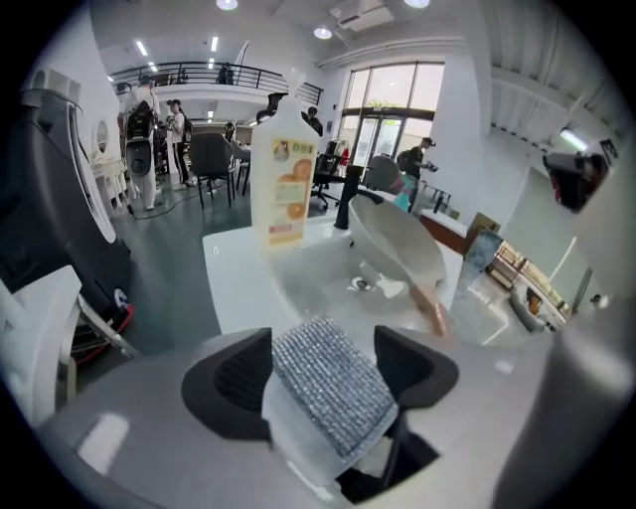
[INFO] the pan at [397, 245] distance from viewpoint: 47 cm.
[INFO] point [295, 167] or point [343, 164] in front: Point [295, 167].
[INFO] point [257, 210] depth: 24 cm.
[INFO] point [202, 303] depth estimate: 68 cm.
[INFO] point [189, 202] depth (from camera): 156 cm.
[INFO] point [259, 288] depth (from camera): 22 cm.
